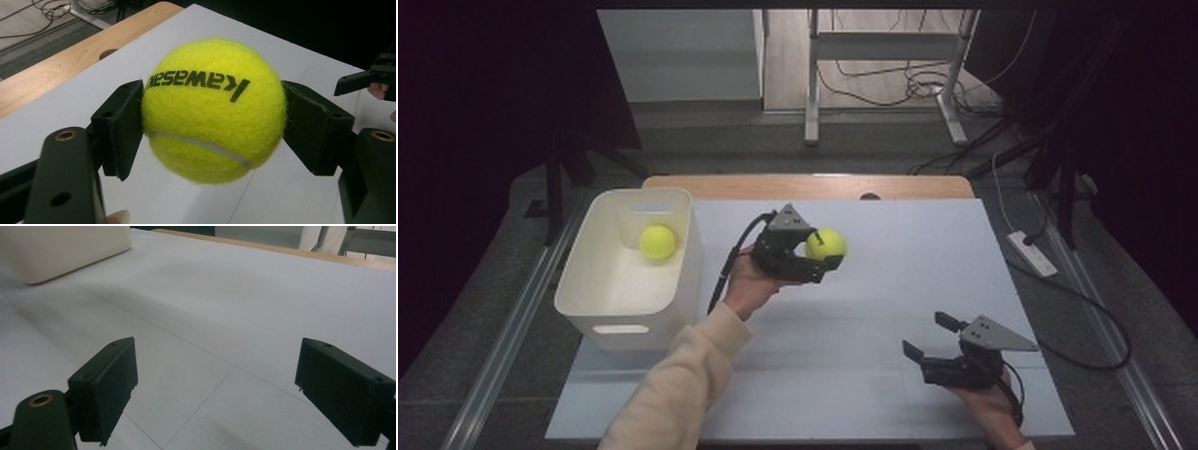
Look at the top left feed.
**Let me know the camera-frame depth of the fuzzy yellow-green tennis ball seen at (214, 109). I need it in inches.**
3.1 inches.

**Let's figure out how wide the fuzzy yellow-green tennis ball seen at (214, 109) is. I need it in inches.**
2.5 inches.

